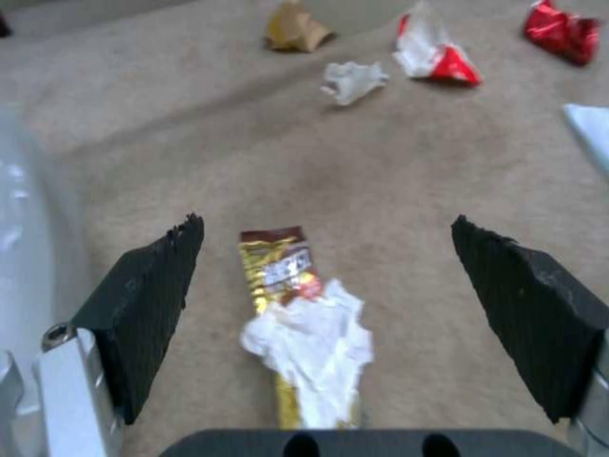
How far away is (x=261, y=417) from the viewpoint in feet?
0.878

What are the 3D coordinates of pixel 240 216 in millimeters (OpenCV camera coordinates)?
(-79, -13, 381)

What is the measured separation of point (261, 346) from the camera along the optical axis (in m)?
0.268

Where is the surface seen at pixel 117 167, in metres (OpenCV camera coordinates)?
(-0.260, -0.066, 0.424)

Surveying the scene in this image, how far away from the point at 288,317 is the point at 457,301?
0.180 meters

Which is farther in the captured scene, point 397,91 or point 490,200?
point 397,91

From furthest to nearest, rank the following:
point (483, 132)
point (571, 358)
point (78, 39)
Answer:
1. point (78, 39)
2. point (483, 132)
3. point (571, 358)

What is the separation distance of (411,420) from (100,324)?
0.862 ft

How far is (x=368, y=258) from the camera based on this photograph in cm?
35.0

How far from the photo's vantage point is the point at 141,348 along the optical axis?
8.0 centimetres

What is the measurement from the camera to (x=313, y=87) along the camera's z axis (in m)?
0.524

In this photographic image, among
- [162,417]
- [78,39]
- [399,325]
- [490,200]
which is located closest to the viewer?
[162,417]

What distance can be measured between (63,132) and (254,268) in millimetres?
373

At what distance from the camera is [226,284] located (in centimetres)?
33.4

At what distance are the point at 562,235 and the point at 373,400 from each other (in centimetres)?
28.2

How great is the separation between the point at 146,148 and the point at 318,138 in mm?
250

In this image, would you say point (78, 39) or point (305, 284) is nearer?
point (305, 284)

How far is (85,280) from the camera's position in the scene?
334 mm

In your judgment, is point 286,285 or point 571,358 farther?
point 286,285

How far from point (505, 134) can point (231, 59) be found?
0.469 meters

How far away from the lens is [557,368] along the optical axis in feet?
0.262

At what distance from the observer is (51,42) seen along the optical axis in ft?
1.955

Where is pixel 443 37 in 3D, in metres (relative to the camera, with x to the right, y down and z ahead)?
(0.237, -0.247, 0.521)
